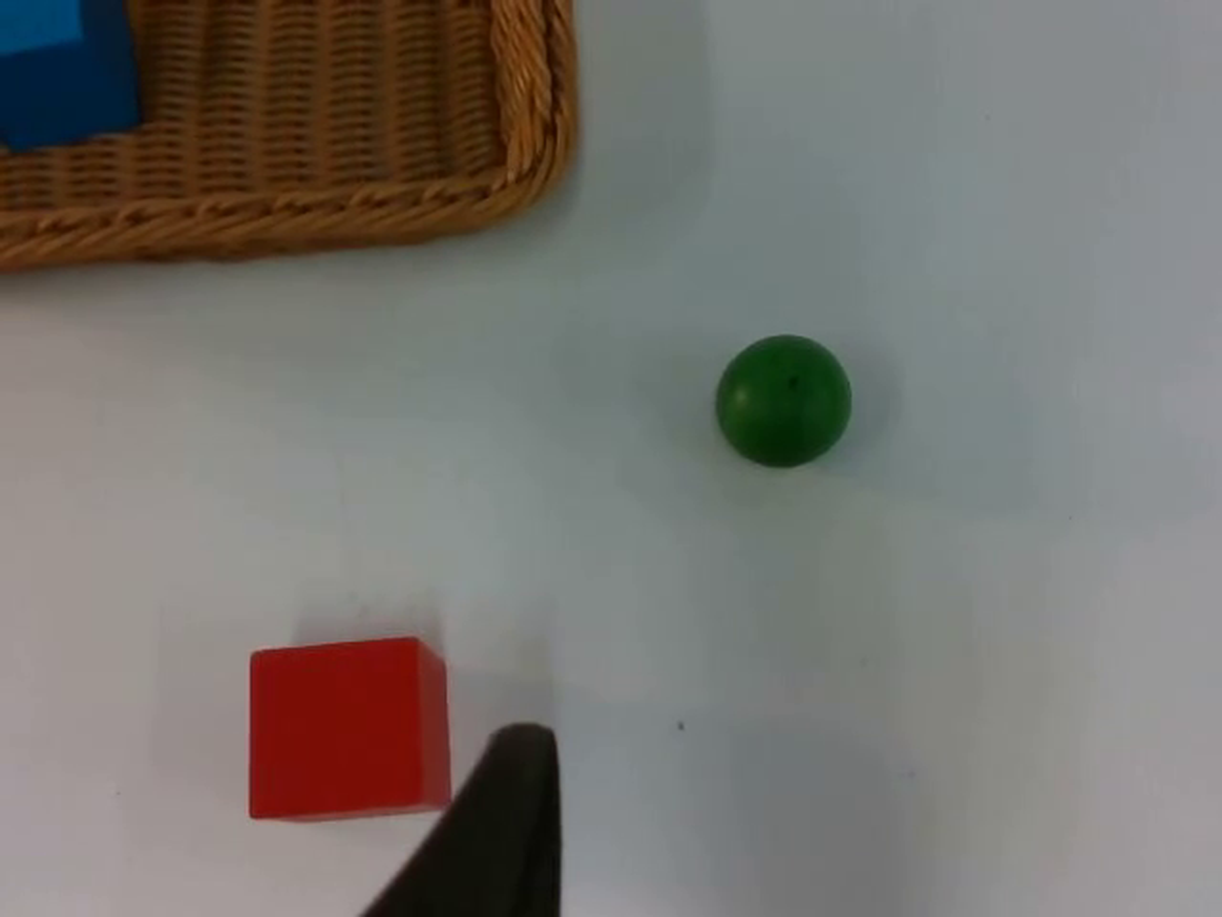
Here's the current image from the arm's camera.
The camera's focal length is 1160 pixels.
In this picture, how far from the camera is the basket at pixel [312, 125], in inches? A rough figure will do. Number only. 17
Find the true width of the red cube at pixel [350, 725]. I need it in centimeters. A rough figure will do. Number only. 6
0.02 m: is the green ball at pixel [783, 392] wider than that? Yes.
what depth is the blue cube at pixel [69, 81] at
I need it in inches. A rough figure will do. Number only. 16
